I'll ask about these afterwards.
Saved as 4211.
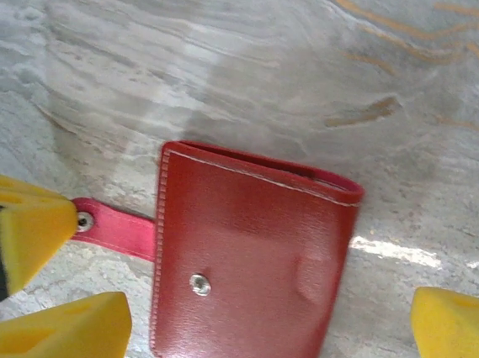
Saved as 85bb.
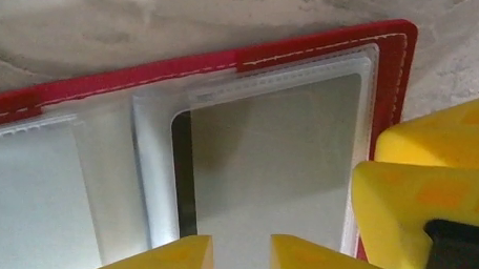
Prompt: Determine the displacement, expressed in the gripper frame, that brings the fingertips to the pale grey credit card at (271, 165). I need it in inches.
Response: 0.3 to the right, 0.4 up and 0.9 forward

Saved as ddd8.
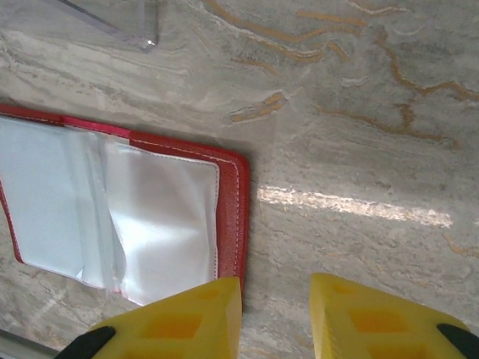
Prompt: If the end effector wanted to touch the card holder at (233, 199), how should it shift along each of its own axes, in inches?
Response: 0.7 to the left, 0.0 up and 1.9 forward

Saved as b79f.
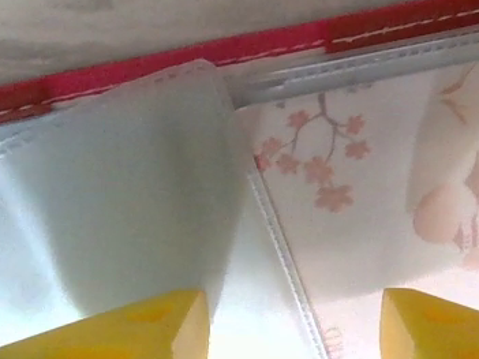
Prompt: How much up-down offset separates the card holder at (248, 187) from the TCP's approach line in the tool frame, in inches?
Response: 0.9 up

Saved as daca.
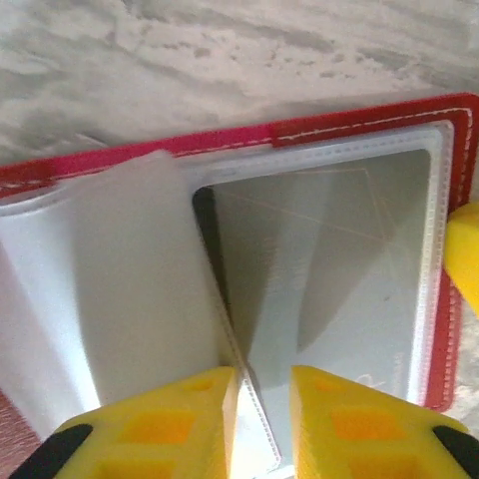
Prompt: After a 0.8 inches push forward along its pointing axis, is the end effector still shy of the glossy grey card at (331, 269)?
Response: nope

